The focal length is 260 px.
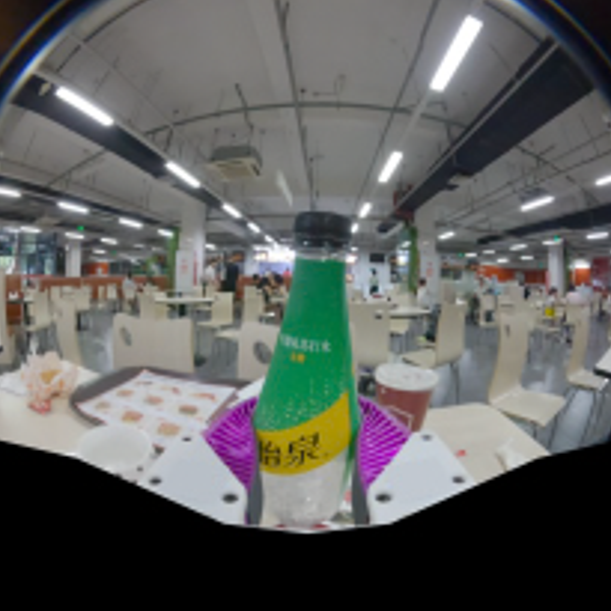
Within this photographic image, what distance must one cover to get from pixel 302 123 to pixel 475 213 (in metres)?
4.947

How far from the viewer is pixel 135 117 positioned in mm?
2664

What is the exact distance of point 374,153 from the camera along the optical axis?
4.030 m

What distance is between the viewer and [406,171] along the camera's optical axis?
4.545 meters

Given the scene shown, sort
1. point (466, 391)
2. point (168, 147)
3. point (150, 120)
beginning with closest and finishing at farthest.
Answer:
point (466, 391) < point (150, 120) < point (168, 147)

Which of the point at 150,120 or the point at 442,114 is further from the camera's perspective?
the point at 150,120

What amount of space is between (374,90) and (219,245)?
19.564ft

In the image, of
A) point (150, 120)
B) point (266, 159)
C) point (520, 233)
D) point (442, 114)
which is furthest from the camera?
point (520, 233)

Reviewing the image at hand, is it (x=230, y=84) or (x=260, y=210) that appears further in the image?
(x=260, y=210)

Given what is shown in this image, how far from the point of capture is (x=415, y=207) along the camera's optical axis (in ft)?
17.643

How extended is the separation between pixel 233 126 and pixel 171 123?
111.1 cm

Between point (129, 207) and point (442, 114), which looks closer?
point (442, 114)

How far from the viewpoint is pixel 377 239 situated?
22.820ft

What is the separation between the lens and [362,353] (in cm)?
169.7

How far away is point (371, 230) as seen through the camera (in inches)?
276.74

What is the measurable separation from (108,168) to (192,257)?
3.586 meters

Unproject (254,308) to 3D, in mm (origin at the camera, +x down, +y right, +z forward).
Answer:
(46, -763, 3878)

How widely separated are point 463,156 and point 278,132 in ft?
9.949

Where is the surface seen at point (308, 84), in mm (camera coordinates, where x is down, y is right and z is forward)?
(-2907, 28, 2498)

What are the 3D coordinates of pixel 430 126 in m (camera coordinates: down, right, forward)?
(-2.755, 1.941, 2.952)

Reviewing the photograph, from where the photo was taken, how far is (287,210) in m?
6.811

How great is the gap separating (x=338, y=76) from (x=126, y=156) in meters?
3.414

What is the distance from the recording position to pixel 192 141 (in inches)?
146.02
